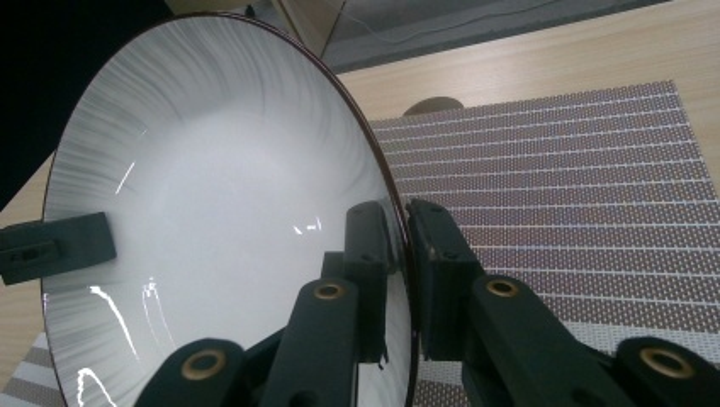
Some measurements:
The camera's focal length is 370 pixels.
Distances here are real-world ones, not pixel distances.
As the crow flies, the spot at pixel (318,144) to the spot at pixel (498,219) is 12.9 cm.
As the crow flies, the spot at pixel (389,22) to the spot at pixel (690,180) is 166.0 cm.
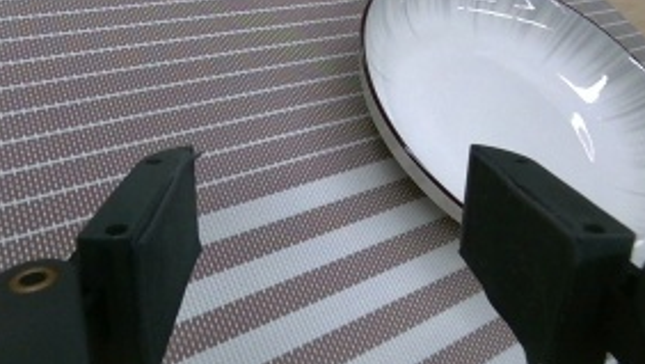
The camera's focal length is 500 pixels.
As the crow flies, the spot at pixel (522,26) to the spot at pixel (131,323) is 29.1 cm.
As the crow flies, the spot at pixel (451,170) to the spot at pixel (367,257) is 6.7 cm.
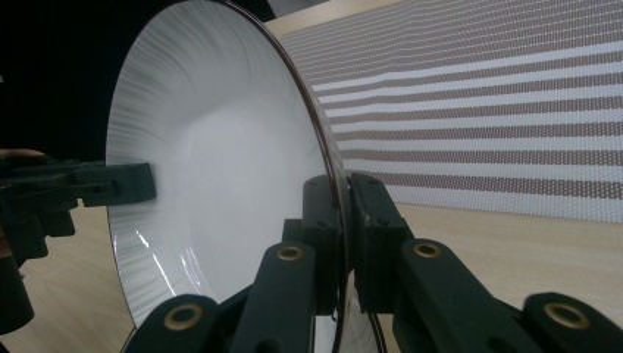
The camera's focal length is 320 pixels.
As the crow flies, the spot at pixel (419,171) to the spot at pixel (285,281) is 20.2 cm.
As the crow flies, the spot at pixel (520,53) to the spot at pixel (165,168) is 29.2 cm.
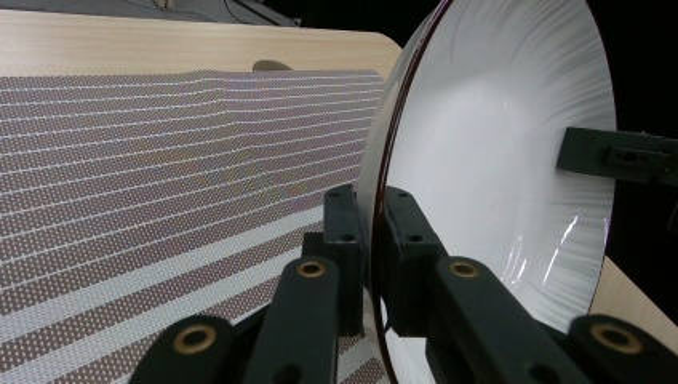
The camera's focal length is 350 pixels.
As the crow flies, the spot at pixel (199,77) to the spot at pixel (322,144) is 11.6 cm.
As the crow flies, the spot at pixel (483,71) to the spot at pixel (79,204) is 21.9 cm.
